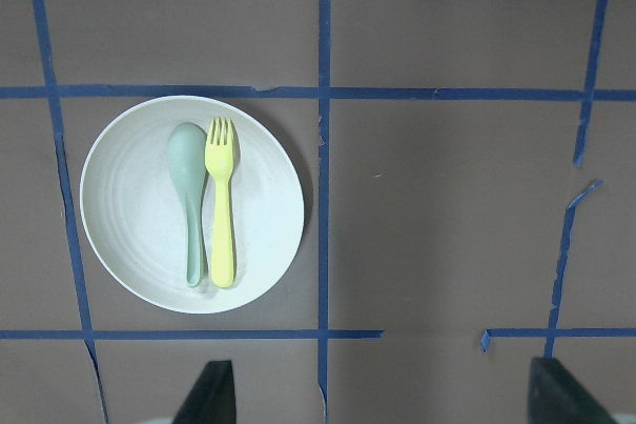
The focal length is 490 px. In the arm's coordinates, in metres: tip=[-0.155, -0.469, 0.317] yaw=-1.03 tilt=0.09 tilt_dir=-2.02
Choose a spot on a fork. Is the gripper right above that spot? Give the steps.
Fork: at (222, 210)
Spot straight below the gripper: (348, 198)
Error right in the image ~ -0.117 m
Error up in the image ~ -0.006 m
Image right, in the arm's axes = (cos(yaw), sin(yaw)) = (cos(-1.03), sin(-1.03)) = (0.515, -0.857)
Image up, in the arm's axes = (-sin(yaw), cos(yaw)) = (0.857, 0.515)
Move = error right * image right + error up * image up = -0.117 * (0.515, -0.857) + (-0.006) * (0.857, 0.515) = (-0.065, 0.097) m
Goal = tip + move = (-0.155, -0.469) + (-0.065, 0.097) = (-0.220, -0.372) m
Length of the move = sqrt((-0.065)**2 + 0.097**2) = 0.117 m
Lined up (within 0.02 m)? 0.117 >= 0.02, so no
